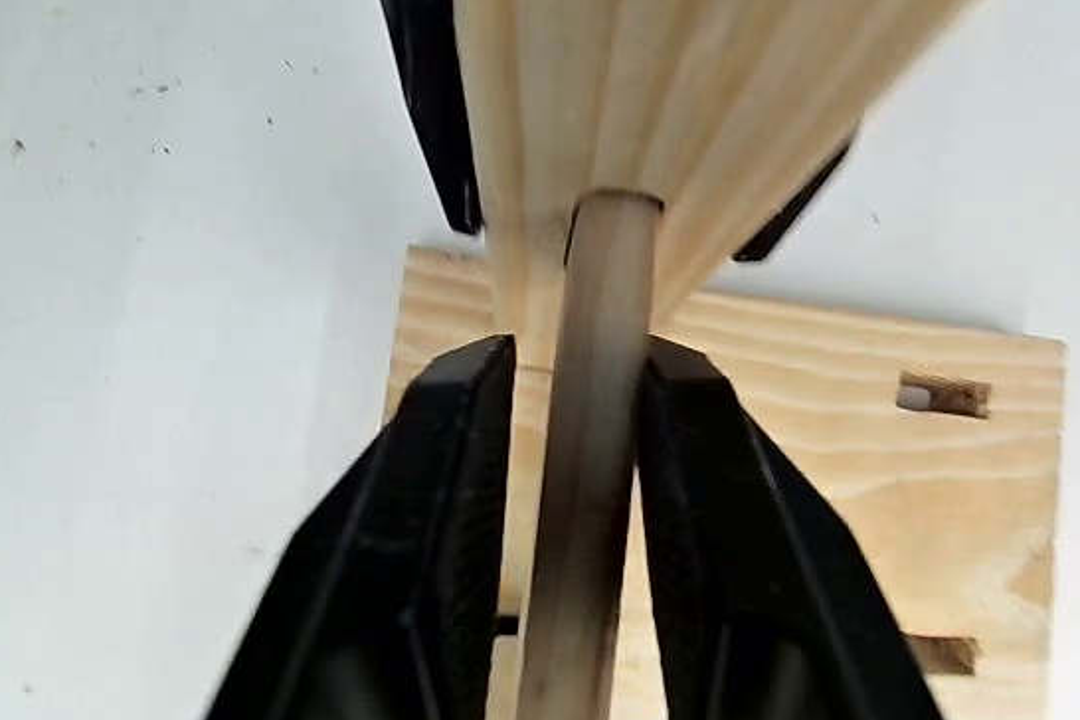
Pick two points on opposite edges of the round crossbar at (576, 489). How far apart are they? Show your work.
Real span ≈ 1.2 cm
Edge pixels: (542, 486), (627, 495)
Span in pixels = √((627 − 542)² + (495 − 486)²) = 85 px
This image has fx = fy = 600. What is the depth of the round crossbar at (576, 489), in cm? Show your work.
Distance from the camera = focal length × real span / span in pixels = 600 × 1.2 / 85 = 8.5 cm
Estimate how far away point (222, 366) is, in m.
0.19
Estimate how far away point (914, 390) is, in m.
0.20
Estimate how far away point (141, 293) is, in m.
0.18
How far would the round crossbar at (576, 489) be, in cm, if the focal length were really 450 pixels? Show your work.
Distance from the camera = focal length × real span / span in pixels = 450 × 1.2 / 85 = 6.4 cm
